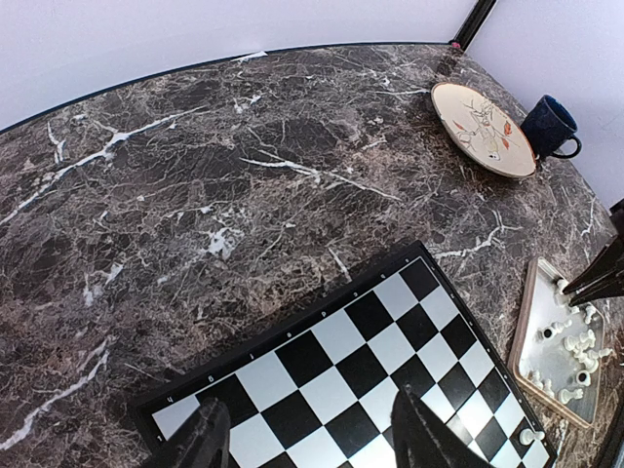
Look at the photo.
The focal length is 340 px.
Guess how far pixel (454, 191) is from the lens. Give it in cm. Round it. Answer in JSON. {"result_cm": 38}
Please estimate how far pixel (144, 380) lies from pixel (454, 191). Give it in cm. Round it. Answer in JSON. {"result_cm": 38}
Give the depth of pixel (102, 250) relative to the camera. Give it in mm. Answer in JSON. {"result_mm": 241}
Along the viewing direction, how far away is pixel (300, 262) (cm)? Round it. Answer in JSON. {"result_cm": 28}
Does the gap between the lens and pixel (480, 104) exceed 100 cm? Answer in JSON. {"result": false}
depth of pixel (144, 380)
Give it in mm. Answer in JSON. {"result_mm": 204}
